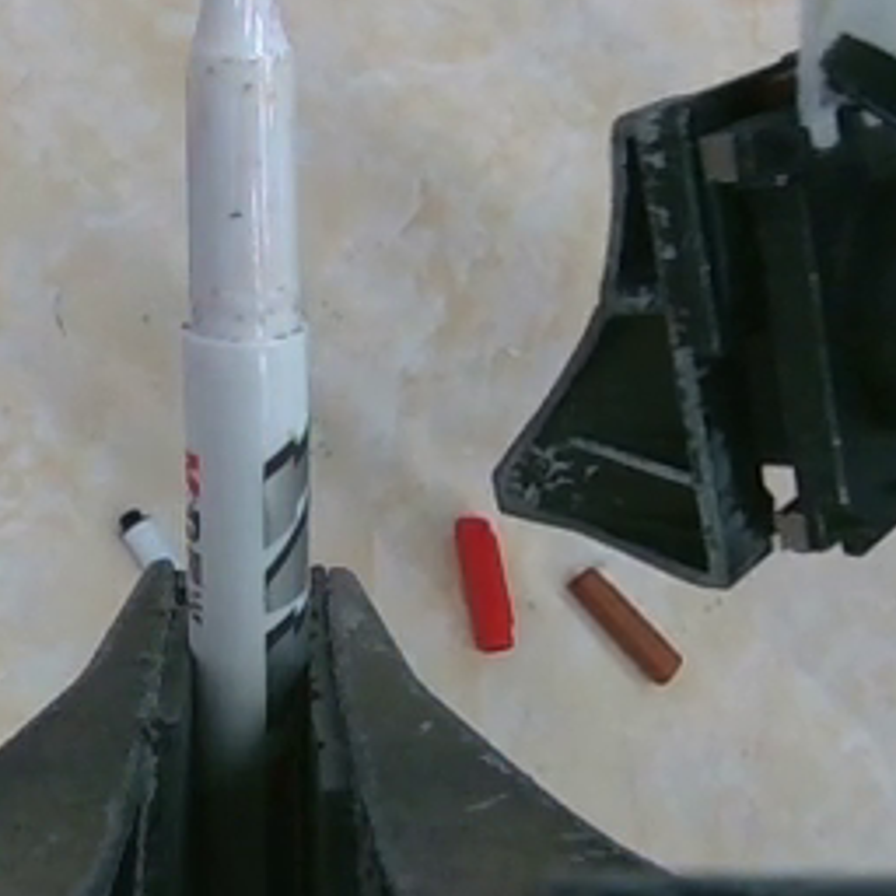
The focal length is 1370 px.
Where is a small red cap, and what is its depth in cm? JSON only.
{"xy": [470, 533], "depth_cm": 43.2}
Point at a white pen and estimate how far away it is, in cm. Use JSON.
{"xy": [246, 390], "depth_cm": 10.3}
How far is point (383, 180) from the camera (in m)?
0.492
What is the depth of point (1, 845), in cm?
7.7
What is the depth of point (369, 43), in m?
0.518
